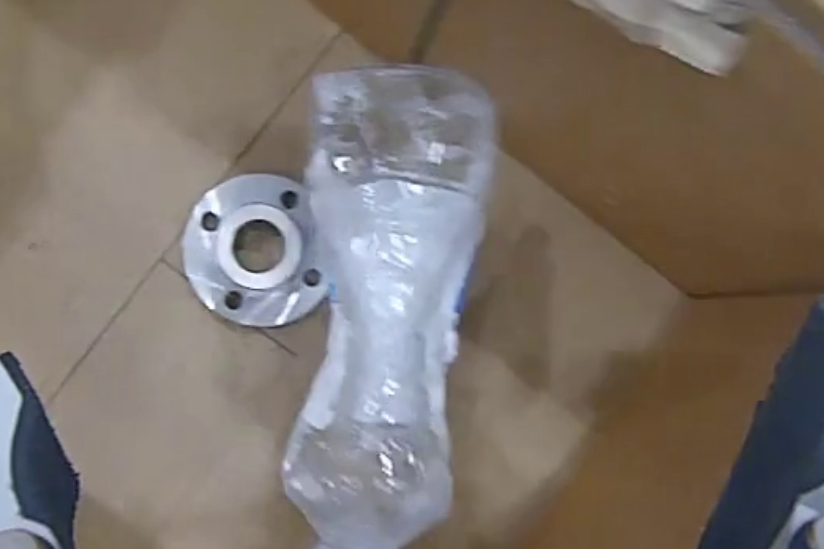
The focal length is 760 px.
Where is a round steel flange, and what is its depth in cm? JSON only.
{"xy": [250, 242], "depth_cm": 28.7}
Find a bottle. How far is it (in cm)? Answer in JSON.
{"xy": [404, 144], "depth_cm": 24.7}
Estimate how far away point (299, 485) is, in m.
0.261
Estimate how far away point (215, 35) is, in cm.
28.8
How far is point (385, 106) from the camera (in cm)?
25.2
